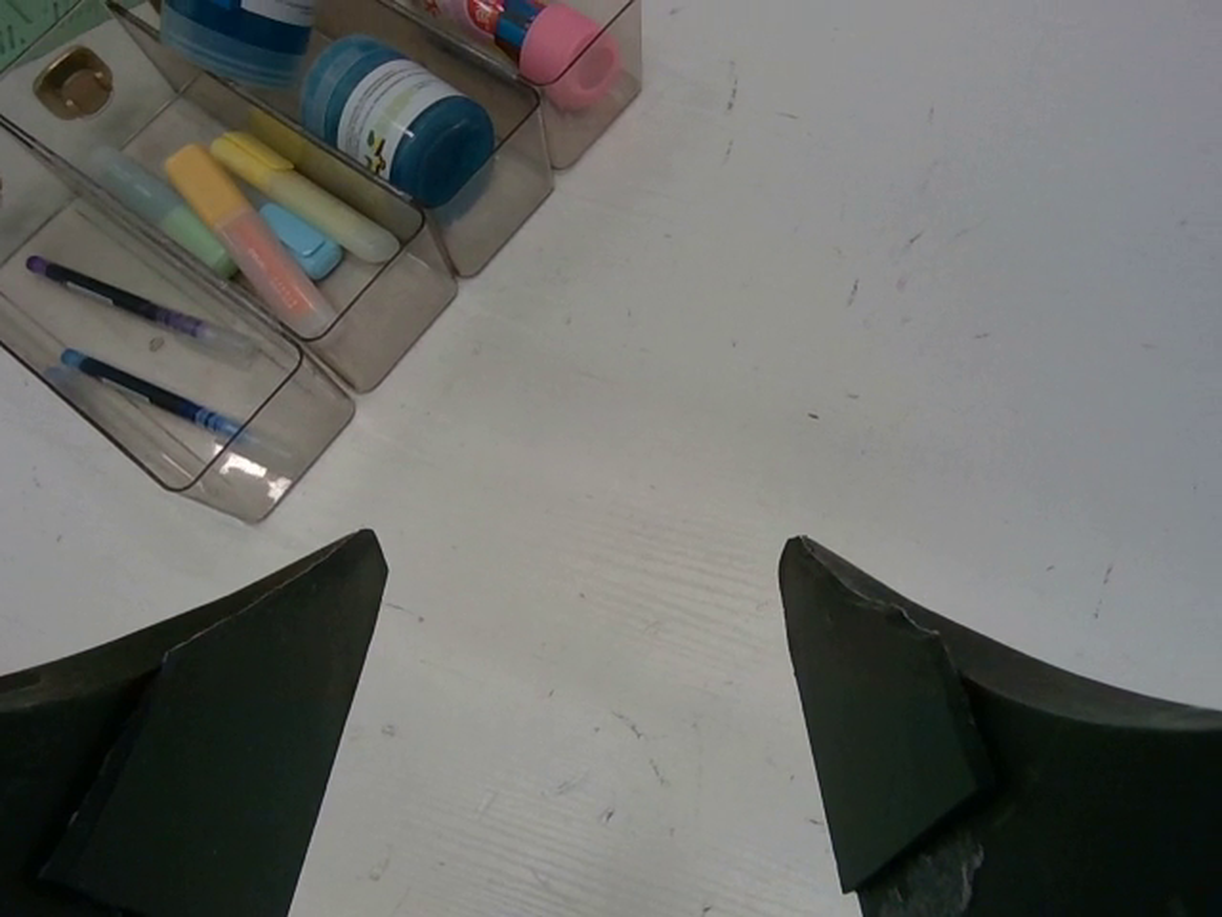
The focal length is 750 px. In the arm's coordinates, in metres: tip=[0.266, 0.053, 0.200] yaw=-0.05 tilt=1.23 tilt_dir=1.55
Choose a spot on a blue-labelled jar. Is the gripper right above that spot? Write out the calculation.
Blue-labelled jar: at (371, 100)
Going straight down, the gripper lands at: (625, 651)
Offset right in the picture ≈ -0.114 m
Offset up in the picture ≈ 0.236 m
Picture right, in the arm's axes = (cos(yaw), sin(yaw)) = (cos(-0.05), sin(-0.05)) = (0.999, -0.050)
Picture up, in the arm's axes = (-sin(yaw), cos(yaw)) = (0.050, 0.999)
Move = offset right × picture right + offset up × picture up = -0.114 × (0.999, -0.050) + 0.236 × (0.050, 0.999) = (-0.102, 0.241) m
Goal = tip + move = (0.266, 0.053) + (-0.102, 0.241) = (0.164, 0.294) m
Distance to move = √((-0.102)² + 0.241²) = 0.262 m
Lined up (within 0.02 m)? 0.262 ≥ 0.02, so no
